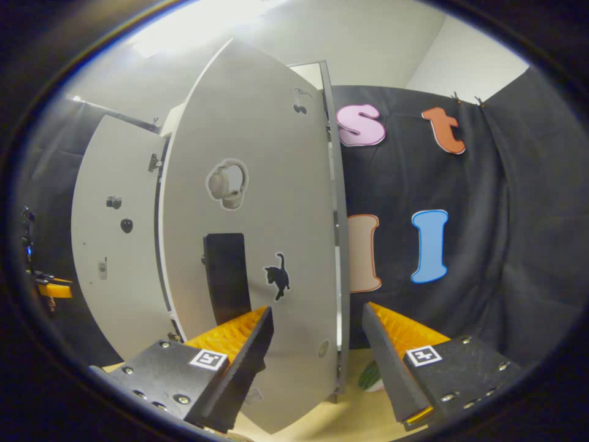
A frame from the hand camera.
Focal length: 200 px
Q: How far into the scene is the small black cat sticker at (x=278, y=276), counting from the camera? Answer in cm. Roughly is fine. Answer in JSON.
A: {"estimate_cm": 20}
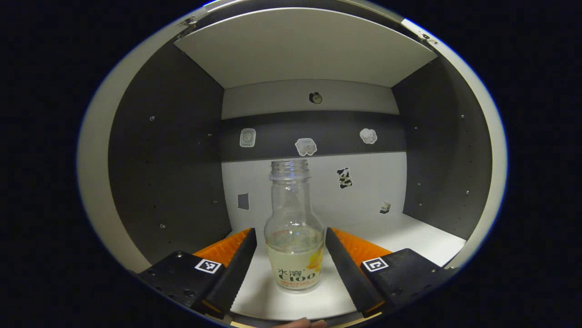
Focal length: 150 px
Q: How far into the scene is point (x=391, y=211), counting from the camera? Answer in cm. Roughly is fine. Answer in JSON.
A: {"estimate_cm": 30}
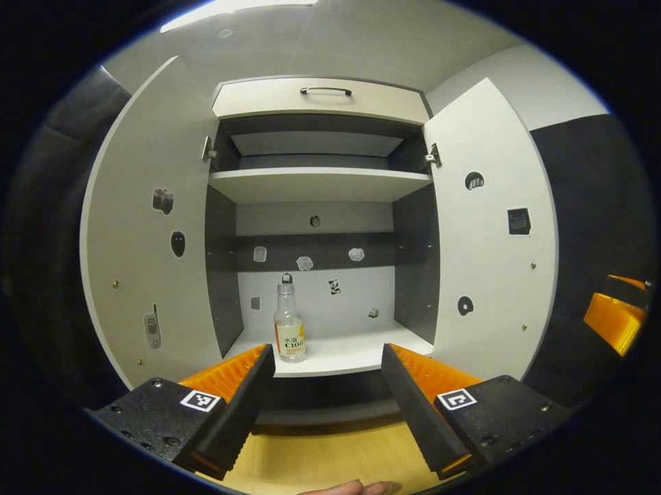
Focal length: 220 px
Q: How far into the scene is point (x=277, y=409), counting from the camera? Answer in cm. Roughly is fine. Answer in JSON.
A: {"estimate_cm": 42}
